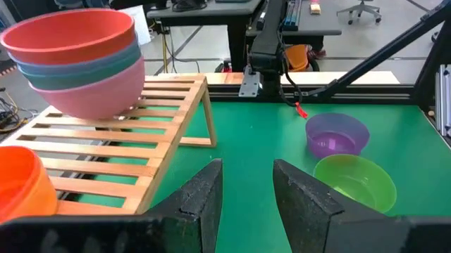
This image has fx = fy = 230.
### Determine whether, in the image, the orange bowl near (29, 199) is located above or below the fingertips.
below

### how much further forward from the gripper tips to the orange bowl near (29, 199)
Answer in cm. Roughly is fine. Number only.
5

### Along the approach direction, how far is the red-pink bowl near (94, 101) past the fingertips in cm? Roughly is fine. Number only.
19

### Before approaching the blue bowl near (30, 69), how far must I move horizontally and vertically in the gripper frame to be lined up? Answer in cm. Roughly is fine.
23 left; 3 up

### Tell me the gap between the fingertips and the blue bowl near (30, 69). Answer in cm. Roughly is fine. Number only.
28

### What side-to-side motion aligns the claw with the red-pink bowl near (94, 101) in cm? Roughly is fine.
18 left

